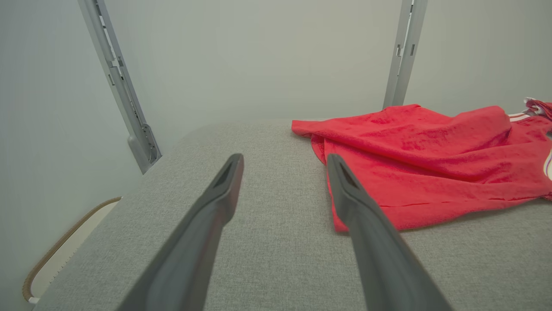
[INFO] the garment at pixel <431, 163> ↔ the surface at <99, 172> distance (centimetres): 82.7
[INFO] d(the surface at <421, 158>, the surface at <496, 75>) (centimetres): 74.6
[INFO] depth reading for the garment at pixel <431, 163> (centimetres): 28.1
